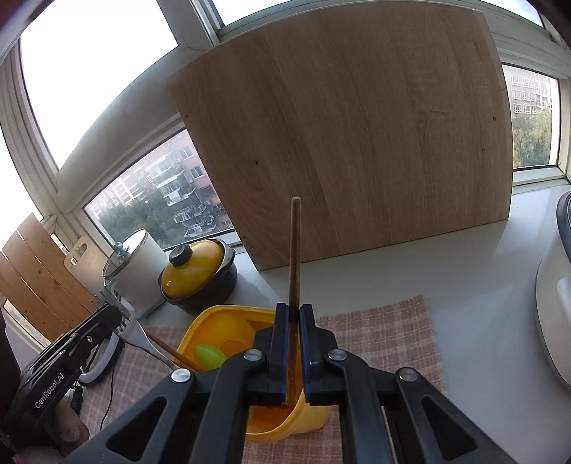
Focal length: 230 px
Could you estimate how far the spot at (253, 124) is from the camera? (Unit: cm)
around 31.5 cm
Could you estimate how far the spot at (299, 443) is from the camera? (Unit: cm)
around 18.9 cm
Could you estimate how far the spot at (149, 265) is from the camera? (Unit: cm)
around 46.9 cm
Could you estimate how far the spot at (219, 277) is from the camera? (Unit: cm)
around 38.7 cm
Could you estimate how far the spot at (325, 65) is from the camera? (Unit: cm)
around 25.3 cm
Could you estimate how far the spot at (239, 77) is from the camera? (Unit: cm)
around 27.6 cm
